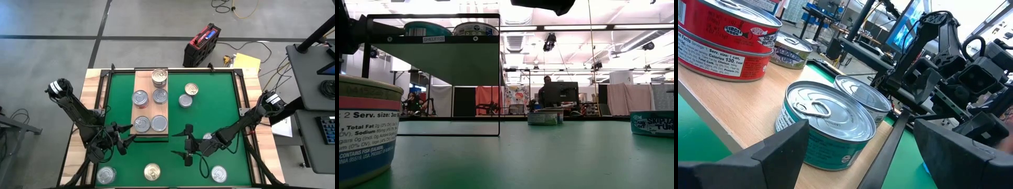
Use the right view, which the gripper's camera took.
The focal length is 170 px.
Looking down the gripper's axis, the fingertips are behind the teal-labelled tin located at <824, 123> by 1.7 centimeters.
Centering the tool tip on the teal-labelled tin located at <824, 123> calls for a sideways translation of 2.7 centimeters to the left.
